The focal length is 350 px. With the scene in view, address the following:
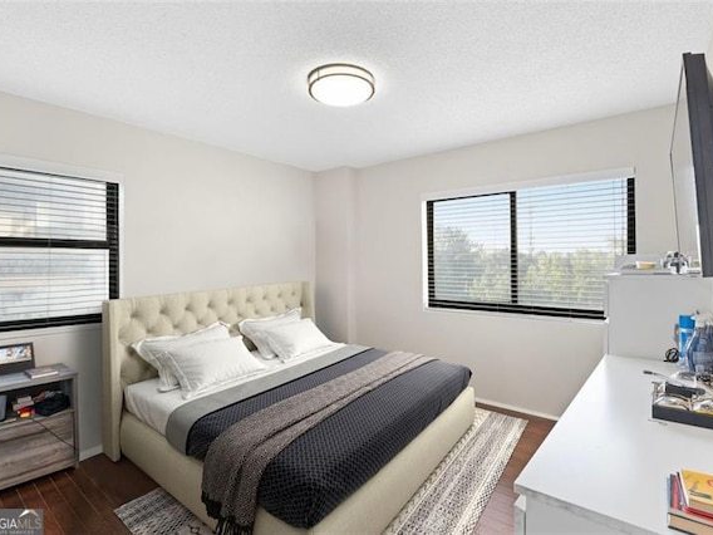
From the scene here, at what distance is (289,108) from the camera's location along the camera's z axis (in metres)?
2.55

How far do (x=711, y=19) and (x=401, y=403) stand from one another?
8.07 feet

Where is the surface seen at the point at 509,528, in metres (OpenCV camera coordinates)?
(0.80, 1.37, 1.83)

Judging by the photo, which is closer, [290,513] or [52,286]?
[290,513]

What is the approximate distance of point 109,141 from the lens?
2.73 m

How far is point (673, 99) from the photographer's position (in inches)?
93.2

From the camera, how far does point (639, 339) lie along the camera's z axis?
1.94m

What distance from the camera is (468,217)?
3530mm

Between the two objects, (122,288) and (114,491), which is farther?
(122,288)

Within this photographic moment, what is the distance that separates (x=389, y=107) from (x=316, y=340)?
213cm

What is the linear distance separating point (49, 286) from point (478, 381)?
11.7 feet

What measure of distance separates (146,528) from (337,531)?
1119 mm

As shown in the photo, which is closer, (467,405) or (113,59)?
(113,59)

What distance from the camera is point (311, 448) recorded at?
1666mm

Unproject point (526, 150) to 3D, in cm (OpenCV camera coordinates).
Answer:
(151, -104, 307)

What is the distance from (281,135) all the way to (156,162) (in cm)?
106

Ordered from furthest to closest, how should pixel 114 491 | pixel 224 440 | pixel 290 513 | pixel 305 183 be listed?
pixel 305 183 > pixel 114 491 > pixel 224 440 > pixel 290 513

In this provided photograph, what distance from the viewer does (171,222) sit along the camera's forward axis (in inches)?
121

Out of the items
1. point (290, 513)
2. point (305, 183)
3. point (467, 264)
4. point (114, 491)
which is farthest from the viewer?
point (305, 183)

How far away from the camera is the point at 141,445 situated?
7.62 feet

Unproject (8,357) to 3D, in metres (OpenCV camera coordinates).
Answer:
(-2.17, 0.56, 2.27)

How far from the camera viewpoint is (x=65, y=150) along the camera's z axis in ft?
8.34

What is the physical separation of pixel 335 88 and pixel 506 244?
2.14 m
